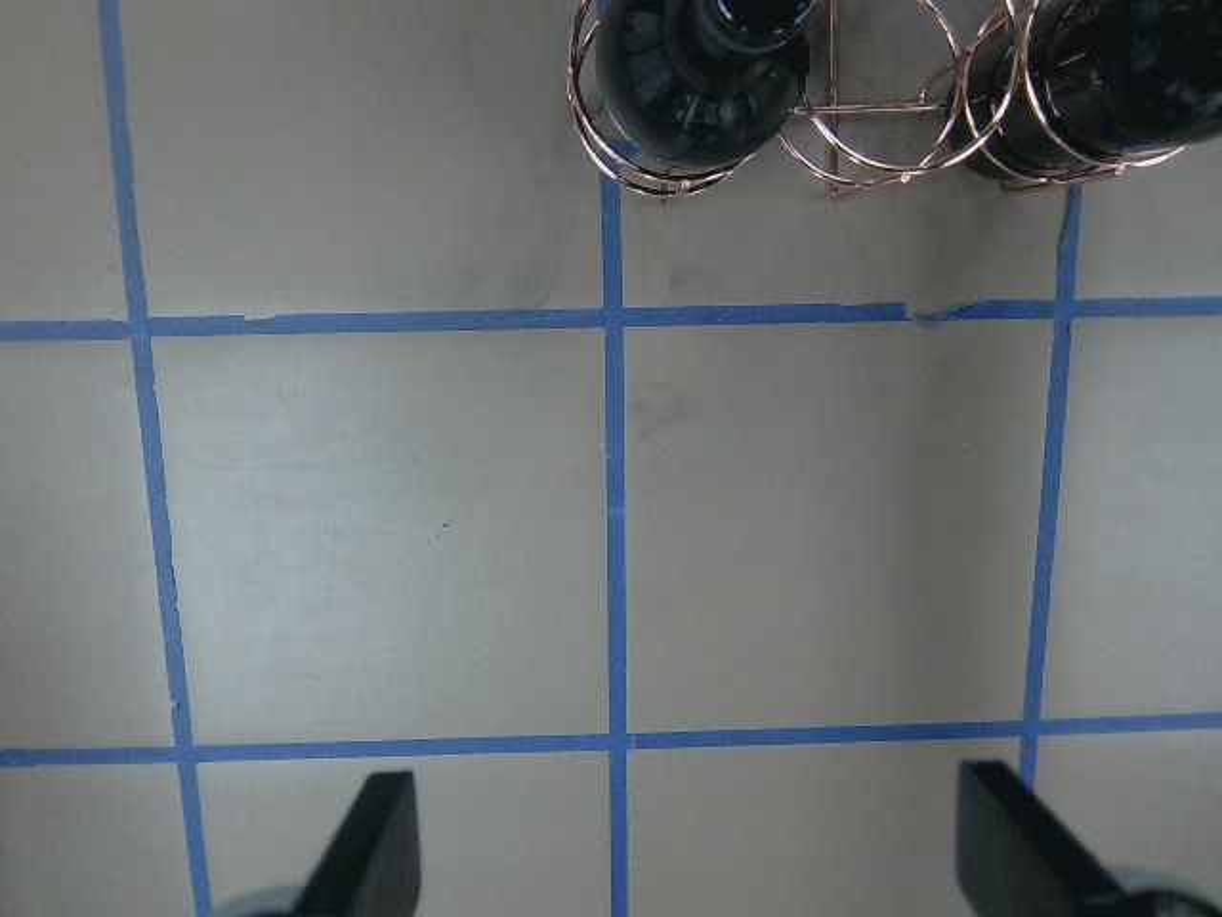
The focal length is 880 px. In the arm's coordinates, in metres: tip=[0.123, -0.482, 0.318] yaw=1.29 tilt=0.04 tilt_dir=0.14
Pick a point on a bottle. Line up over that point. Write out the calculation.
Bottle: at (701, 77)
Spot straight below the gripper: (629, 490)
Gap right in the image ≈ 0.018 m
Gap up in the image ≈ 0.157 m
Image right, in the arm's axes = (cos(yaw), sin(yaw)) = (cos(1.29), sin(1.29)) = (0.277, 0.961)
Image up, in the arm's axes = (-sin(yaw), cos(yaw)) = (-0.961, 0.277)
Move = gap right · image right + gap up · image up = 0.018 · (0.277, 0.961) + 0.157 · (-0.961, 0.277) = (-0.146, 0.061) m
Target = tip + move = (0.123, -0.482) + (-0.146, 0.061) = (-0.023, -0.421) m
Distance to move = √((-0.146)² + 0.061²) = 0.158 m
Lined up to begin with (within 0.02 m)? 0.158 ≥ 0.02, so no
